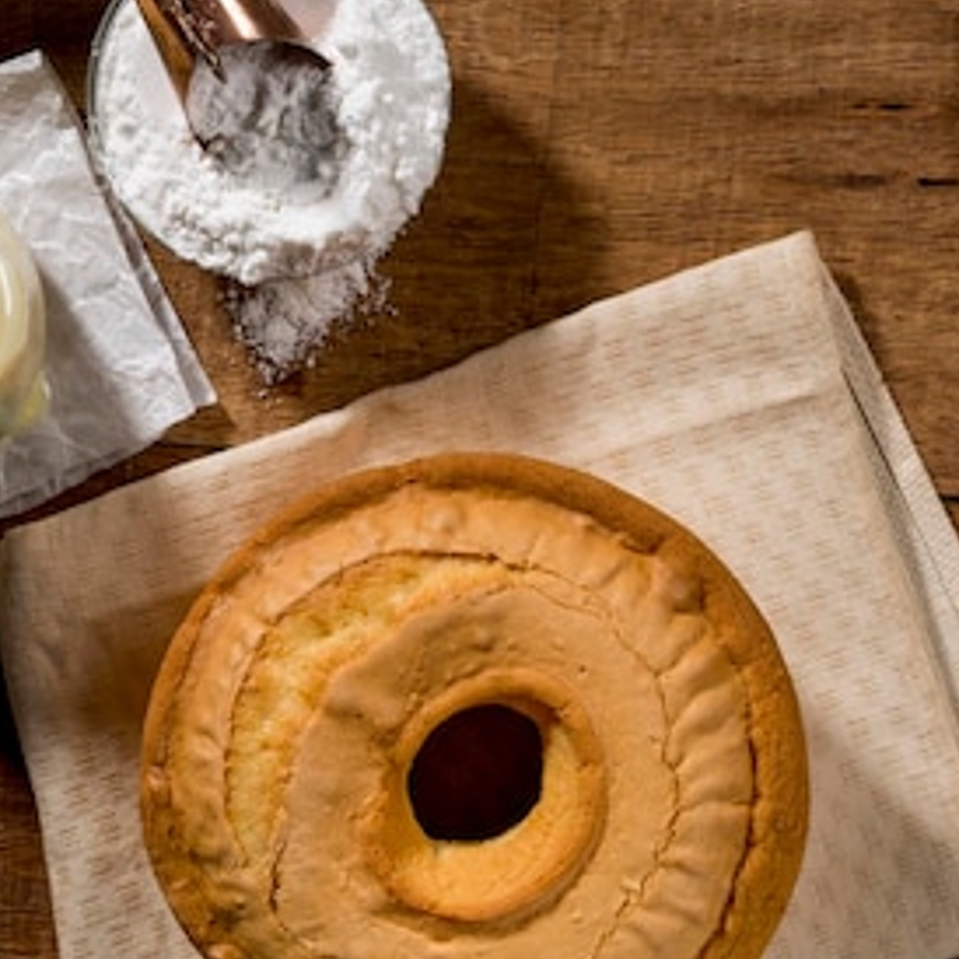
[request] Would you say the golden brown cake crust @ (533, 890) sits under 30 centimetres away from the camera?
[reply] No.
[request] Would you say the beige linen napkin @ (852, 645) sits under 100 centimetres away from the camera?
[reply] Yes.
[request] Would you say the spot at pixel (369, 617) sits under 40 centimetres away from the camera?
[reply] No.
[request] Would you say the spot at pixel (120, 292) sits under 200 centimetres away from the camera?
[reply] Yes.
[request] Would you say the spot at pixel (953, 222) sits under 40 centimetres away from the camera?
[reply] No.
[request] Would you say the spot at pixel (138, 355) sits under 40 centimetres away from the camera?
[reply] No.
